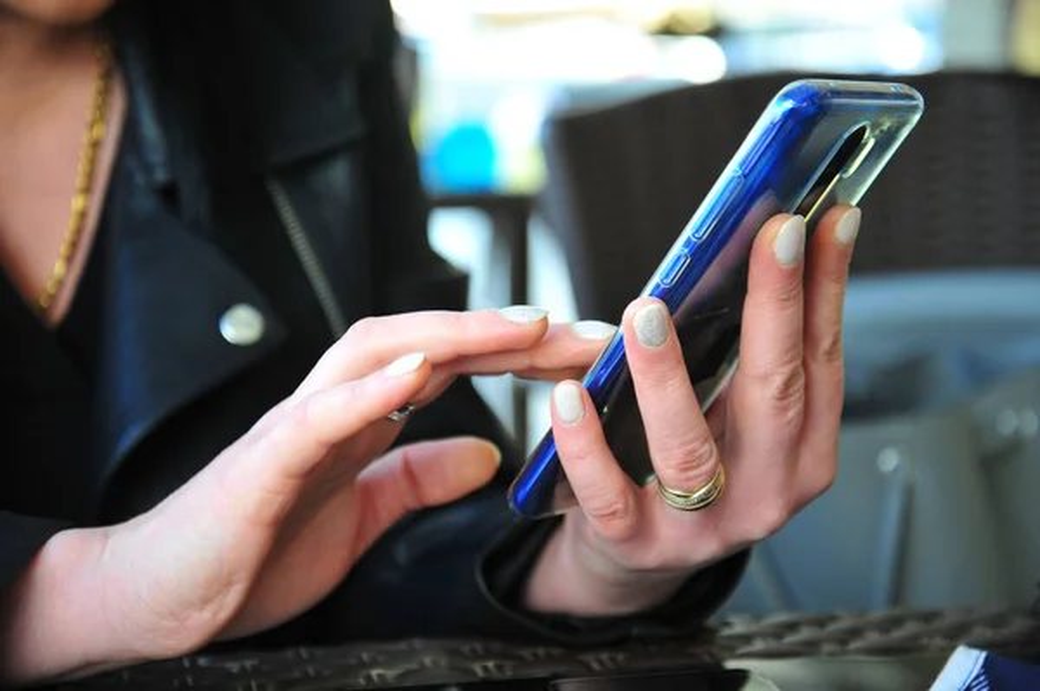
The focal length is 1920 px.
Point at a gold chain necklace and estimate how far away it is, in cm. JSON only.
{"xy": [84, 175], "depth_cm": 78.8}
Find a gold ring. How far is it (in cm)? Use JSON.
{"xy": [694, 496], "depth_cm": 59.5}
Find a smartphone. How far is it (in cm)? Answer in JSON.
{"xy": [718, 243], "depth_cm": 54.2}
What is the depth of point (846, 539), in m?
0.93
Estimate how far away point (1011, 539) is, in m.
0.94
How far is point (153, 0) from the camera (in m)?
0.82
